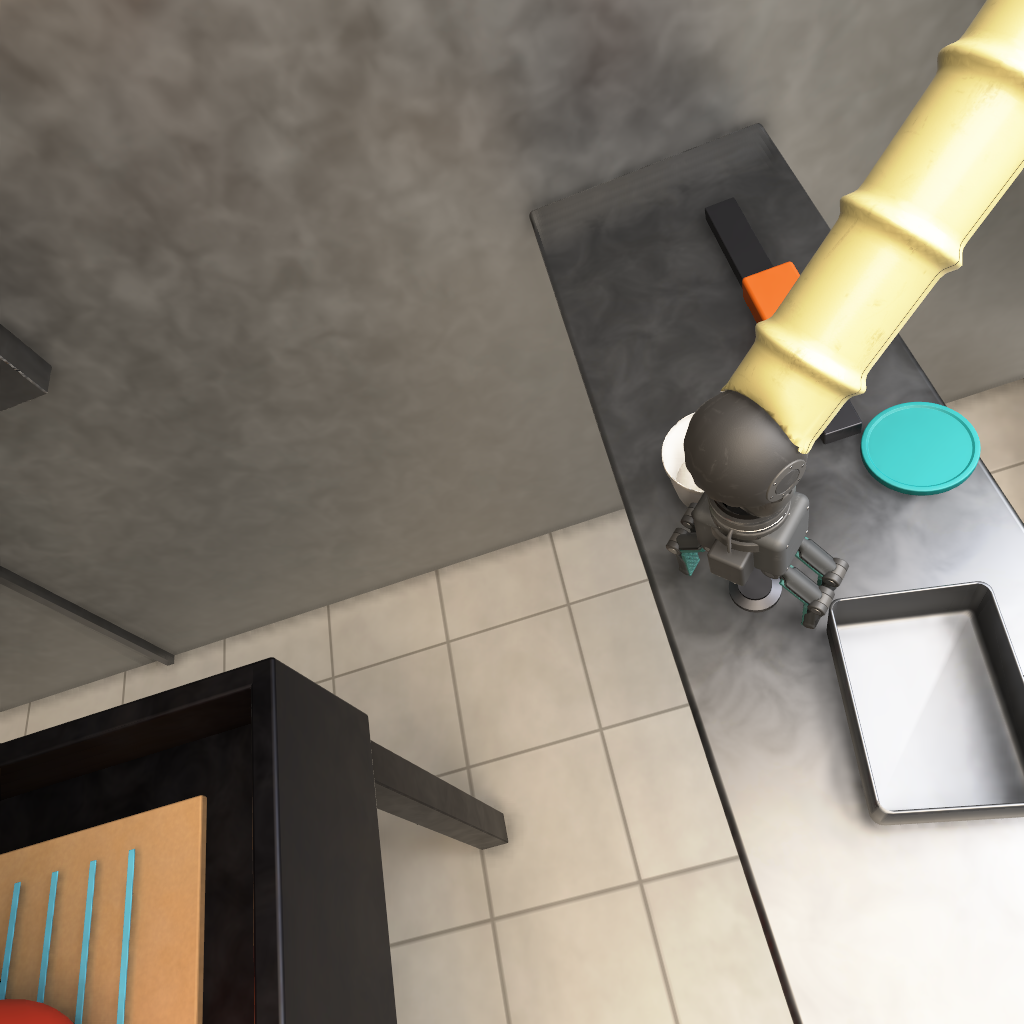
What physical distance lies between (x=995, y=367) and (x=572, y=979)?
1.532 m

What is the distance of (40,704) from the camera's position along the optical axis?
213.3 centimetres

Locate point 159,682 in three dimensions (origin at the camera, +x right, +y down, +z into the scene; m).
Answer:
(-0.921, 0.445, 2.054)

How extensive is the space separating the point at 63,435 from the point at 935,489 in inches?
52.21

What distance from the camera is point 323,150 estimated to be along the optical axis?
1024mm

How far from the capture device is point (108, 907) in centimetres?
85.5

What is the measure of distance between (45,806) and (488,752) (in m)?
0.927

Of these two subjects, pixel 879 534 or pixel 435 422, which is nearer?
pixel 879 534

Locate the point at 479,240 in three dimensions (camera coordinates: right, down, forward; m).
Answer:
(-0.049, -0.410, 1.186)

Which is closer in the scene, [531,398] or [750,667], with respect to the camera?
[750,667]

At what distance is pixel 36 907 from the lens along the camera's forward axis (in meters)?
0.880

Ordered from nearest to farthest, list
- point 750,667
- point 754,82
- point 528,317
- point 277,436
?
point 750,667, point 754,82, point 528,317, point 277,436

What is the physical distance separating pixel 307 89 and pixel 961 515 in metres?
0.879

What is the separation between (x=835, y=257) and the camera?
1.618 ft

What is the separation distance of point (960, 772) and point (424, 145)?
94.2 centimetres

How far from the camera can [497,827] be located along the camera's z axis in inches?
61.44

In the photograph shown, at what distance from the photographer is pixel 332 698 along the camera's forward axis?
0.965m

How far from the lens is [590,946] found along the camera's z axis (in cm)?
147.0

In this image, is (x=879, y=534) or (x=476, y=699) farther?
(x=476, y=699)

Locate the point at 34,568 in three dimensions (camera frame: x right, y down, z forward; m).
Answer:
(-1.002, 0.119, 1.650)

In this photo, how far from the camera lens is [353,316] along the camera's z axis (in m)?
1.260

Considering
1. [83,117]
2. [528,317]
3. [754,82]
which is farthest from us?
[528,317]

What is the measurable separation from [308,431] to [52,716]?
127.1 cm
